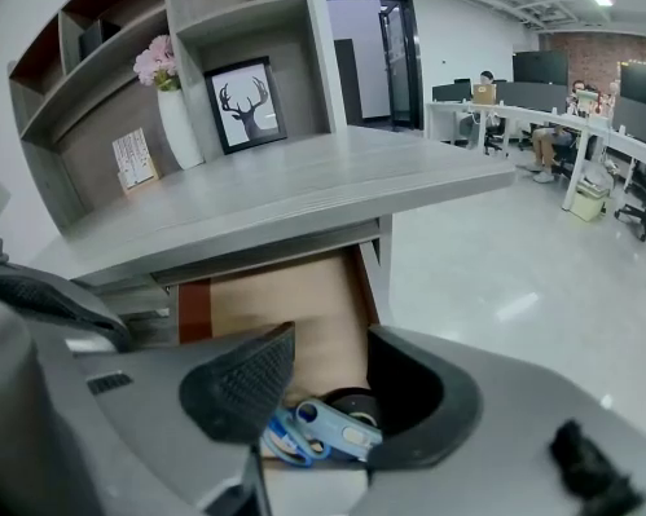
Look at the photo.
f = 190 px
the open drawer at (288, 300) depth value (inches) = 8.1
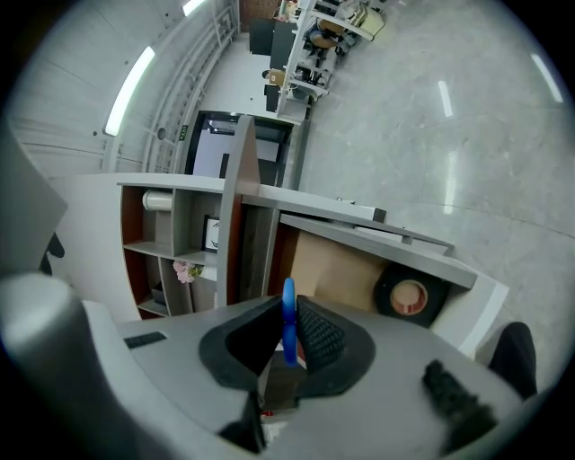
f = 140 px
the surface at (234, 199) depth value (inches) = 4.7
